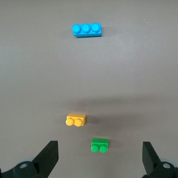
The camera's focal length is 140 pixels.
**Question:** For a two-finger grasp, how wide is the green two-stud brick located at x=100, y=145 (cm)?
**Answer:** about 6.3 cm

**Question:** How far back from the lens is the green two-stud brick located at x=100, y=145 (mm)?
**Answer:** about 531 mm

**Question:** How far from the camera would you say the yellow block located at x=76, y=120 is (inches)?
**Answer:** about 20.1 in

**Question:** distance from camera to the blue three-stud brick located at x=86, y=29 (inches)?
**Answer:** about 18.0 in

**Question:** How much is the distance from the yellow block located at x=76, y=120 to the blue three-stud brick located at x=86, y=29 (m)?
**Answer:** about 0.308 m

